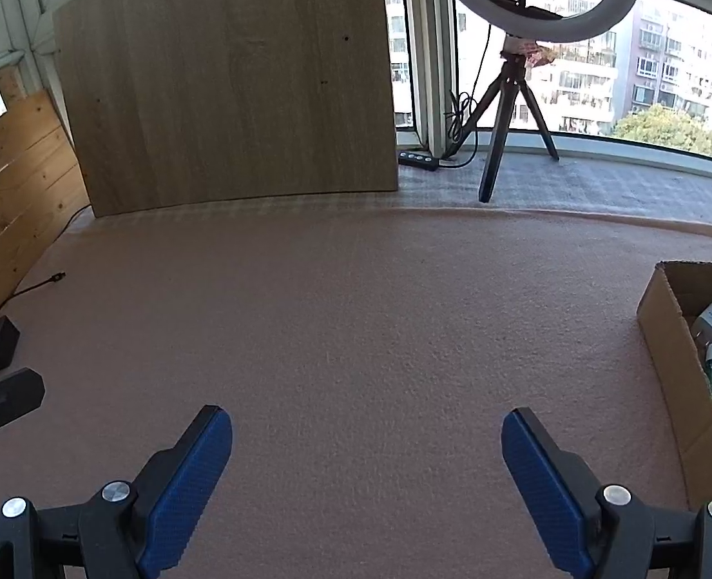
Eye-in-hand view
> quick check: the large wooden board located at (233, 69) or the pink cloth located at (363, 321) closer to cam?
The pink cloth.
> Roughly how far is the tripod located at (511, 78) from pixel (215, 80) in the actual scene?
0.39 m.
> In this picture, how far from the camera is the cardboard box located at (666, 333)?
0.25 m.
> distance from camera to the tripod located at (511, 78)?
0.43 m.
